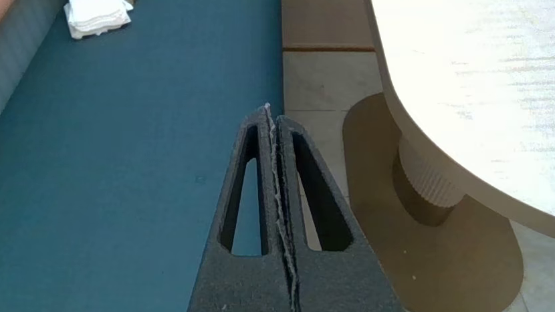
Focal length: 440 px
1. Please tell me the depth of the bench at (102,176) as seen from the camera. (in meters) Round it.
0.73 m
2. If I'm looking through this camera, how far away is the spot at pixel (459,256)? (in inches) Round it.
47 in
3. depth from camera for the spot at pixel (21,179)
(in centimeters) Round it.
72 cm
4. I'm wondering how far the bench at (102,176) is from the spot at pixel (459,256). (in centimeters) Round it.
93 cm
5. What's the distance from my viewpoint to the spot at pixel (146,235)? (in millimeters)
658 mm
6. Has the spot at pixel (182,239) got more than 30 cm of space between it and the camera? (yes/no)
Yes
